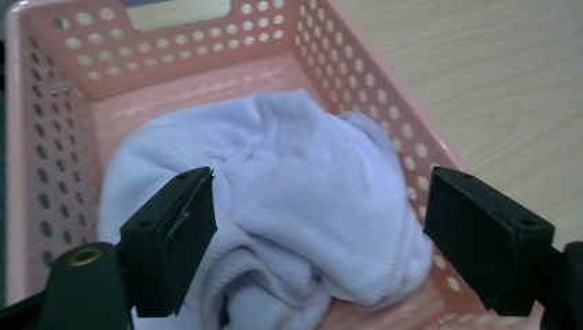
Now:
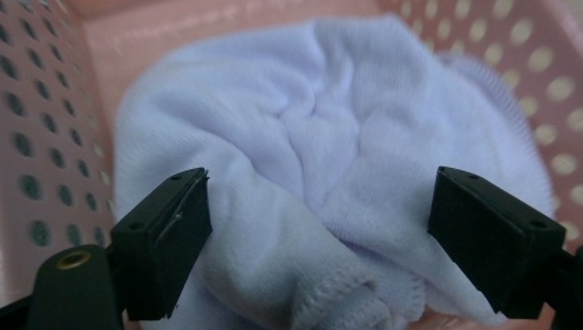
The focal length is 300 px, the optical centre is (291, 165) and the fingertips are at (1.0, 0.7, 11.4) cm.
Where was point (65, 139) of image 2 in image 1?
[70, 177]
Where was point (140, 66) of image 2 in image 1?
[129, 131]
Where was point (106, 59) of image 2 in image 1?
[105, 127]
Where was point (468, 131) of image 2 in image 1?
[343, 159]
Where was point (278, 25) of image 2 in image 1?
[233, 99]
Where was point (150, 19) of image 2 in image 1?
[140, 99]
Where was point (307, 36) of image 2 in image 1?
[249, 105]
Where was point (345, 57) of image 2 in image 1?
[272, 117]
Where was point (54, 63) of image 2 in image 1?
[68, 129]
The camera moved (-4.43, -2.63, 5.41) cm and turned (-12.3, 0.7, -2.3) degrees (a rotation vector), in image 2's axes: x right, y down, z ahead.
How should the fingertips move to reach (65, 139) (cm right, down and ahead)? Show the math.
Match in image 1: (70, 177)
Lens distortion: small
Corrected for the turn = (70, 177) rotated by (12.3, -0.7, 2.3) degrees = (61, 103)
Disparity in y = 103 − 139 = -36 px
Pixels from centre = 103 − 165 = -62 px
Depth = (focal length × move down − pixels from centre × move ahead) / disparity = (300 × (-2.63) − (-62) × 5.41) / (-36) = (-789 − (-335.42)) / (-36) = -453.58 / (-36) = 12.6 cm
Right of the camera = (x − centre x) × depth / focal length = (65 − 291) × 12.6 / 300 = -9.5 cm
Down from the camera = (y − centre y) × depth / focal length = (139 − 165) × 12.6 / 300 = -1.1 cm
Offset = (right, down, depth) − fingertips = (-9.5, -1.1, 12.6) − (1.0, 0.7, 11.4) = (-10.5, -1.8, 1.2) cm
Between the fingers? no
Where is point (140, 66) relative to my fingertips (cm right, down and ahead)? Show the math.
Match in image 1: (129, 131)
Lens distortion: small
Corrected for the turn = (129, 131) rotated by (12.3, -0.7, 2.3) degrees = (119, 55)
Disparity in x = 119 − 140 = -21 px
Pixels from centre = 119 − 291 = -172 px
Depth = (focal length × move right − pixels from centre × move ahead) / disparity = (300 × (-4.43) − (-172) × 5.41) / (-21) = (-1329 − (-930.52)) / (-21) = -398.48 / (-21) = 19.0 cm
Right of the camera = (x − centre x) × depth / focal length = (140 − 291) × 19.0 / 300 = -9.6 cm
Down from the camera = (y − centre y) × depth / focal length = (66 − 165) × 19.0 / 300 = -6.3 cm
Offset = (right, down, depth) − fingertips = (-9.6, -6.3, 19.0) − (1.0, 0.7, 11.4) = (-10.6, -7.0, 7.6) cm
Between the fingers? no
